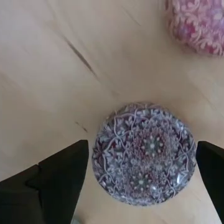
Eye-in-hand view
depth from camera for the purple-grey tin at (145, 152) Roughly 4.7 in.
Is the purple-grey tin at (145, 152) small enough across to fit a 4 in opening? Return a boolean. true
